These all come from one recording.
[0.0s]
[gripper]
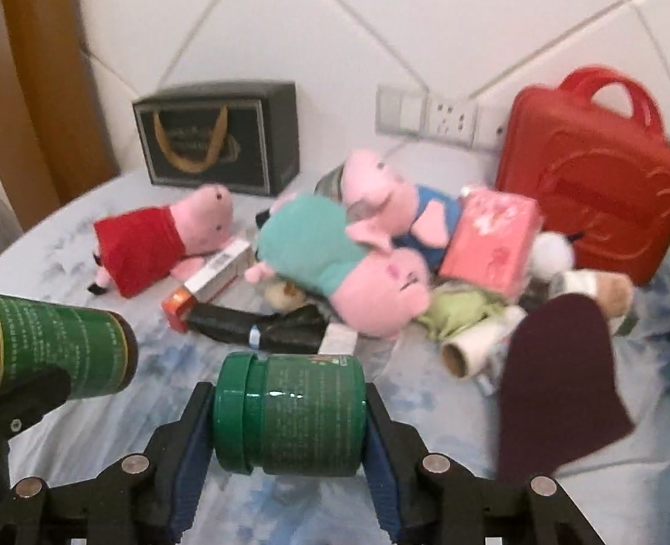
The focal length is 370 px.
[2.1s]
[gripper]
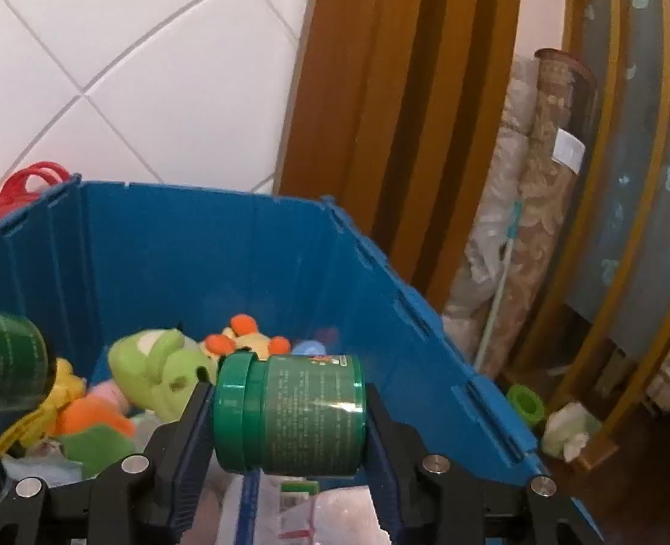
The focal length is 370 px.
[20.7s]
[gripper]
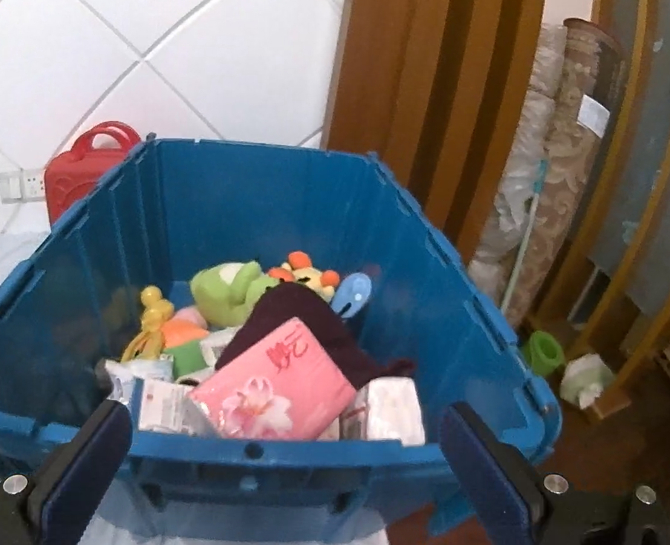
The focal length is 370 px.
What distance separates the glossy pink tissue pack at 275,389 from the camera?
256 mm, roughly.
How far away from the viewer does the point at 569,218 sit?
Roughly 980 mm.
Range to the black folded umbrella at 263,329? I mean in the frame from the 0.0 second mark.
Somewhere near 355 mm.
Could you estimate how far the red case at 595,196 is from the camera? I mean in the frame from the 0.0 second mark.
396 mm.
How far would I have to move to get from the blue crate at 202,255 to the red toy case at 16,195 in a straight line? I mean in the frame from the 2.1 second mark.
Just about 410 mm.
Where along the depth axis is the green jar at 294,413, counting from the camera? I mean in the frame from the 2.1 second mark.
Close to 95 mm.
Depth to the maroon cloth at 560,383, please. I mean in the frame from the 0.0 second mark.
Somewhere near 276 mm.
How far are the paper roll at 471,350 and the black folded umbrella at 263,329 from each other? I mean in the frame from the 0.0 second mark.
The distance is about 201 mm.
